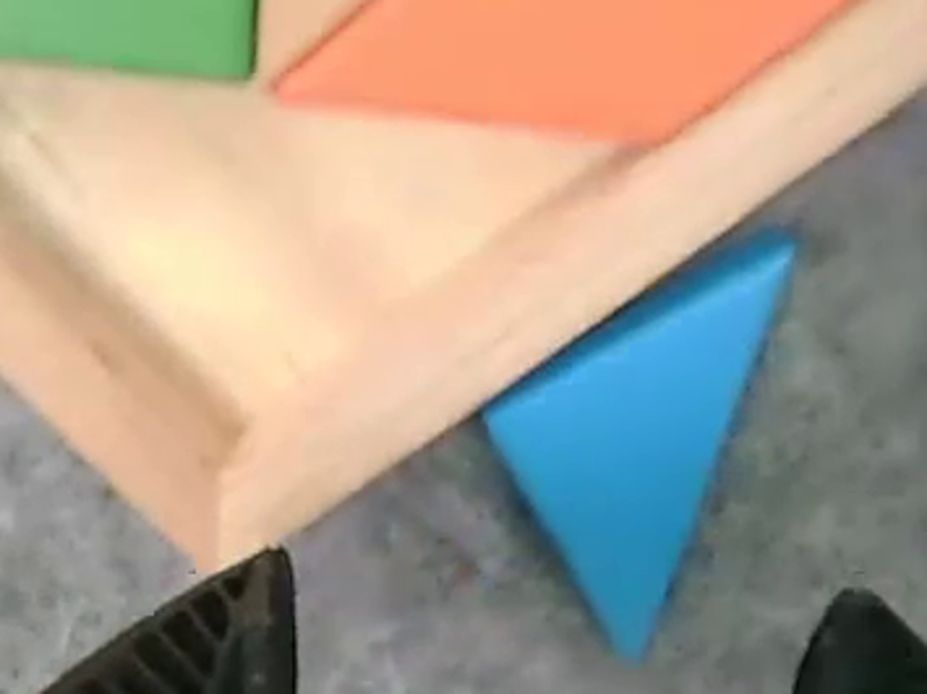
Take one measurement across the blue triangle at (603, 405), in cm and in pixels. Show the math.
Physical span ≈ 2.2 cm
Edge pixels: (531, 377), (718, 450)
Apparent span = √((718 − 531)² + (450 − 377)²) = 201 px
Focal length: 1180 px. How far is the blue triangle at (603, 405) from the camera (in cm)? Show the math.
Depth = focal length × physical span ÷ apparent span = 1180 × 2.2 ÷ 201 = 12.9 cm
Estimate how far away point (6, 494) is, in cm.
13.9
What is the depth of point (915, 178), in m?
0.123
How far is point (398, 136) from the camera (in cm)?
11.7
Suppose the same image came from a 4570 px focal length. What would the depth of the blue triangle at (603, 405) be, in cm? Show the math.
Depth = focal length × physical span ÷ apparent span = 4570 × 2.2 ÷ 201 = 50.0 cm
